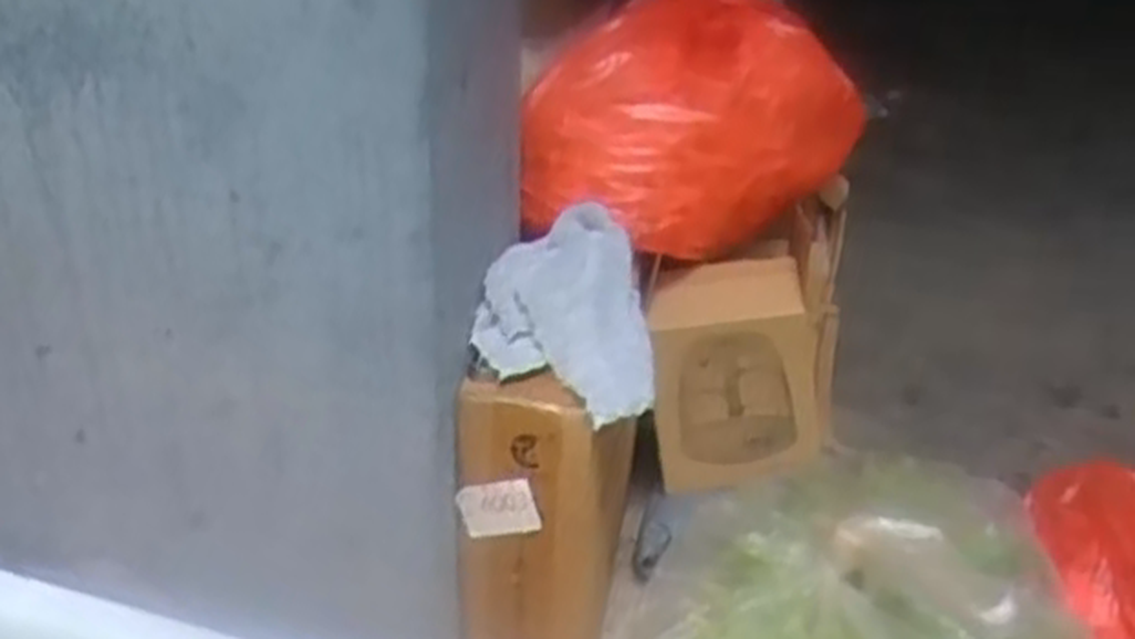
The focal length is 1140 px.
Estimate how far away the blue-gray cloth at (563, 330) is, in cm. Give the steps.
Edge pixels: (592, 202), (594, 429)
Real span ≈ 17.8 cm
Apparent span = √((594 − 592)² + (429 − 202)²) = 227 px
Distance from the camera = focal length × real span / apparent span = 1140 × 17.8 / 227 = 89.4 cm
